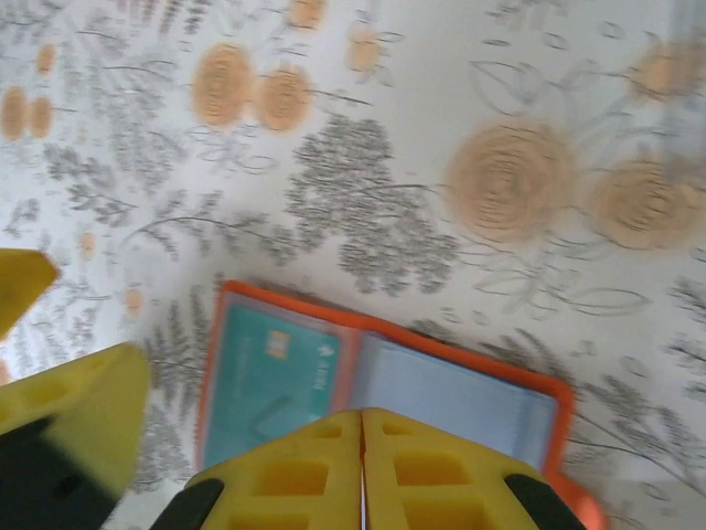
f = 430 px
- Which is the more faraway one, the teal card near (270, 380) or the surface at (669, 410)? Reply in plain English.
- Between the surface at (669, 410) and the teal card near (270, 380), the one that lies farther from the camera is the teal card near (270, 380).
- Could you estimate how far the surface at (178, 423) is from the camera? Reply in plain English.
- The surface at (178, 423) appears at a camera distance of 9.1 inches.
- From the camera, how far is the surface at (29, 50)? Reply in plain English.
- The surface at (29, 50) lies at roughly 11.9 inches from the camera.
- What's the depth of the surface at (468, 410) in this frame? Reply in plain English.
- The range from the camera to the surface at (468, 410) is 5.9 inches.
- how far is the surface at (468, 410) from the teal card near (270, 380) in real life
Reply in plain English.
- Straight-line distance, the teal card near (270, 380) to the surface at (468, 410): 3.1 inches.
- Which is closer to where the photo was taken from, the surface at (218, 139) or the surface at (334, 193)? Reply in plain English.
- Of the surface at (218, 139) and the surface at (334, 193), nearest the camera position is the surface at (334, 193).
